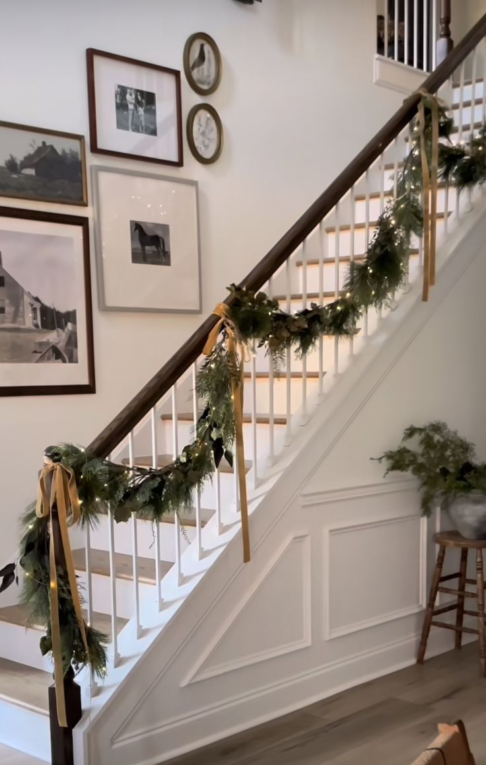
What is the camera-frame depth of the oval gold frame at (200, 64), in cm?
432.0
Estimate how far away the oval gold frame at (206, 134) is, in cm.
433.6
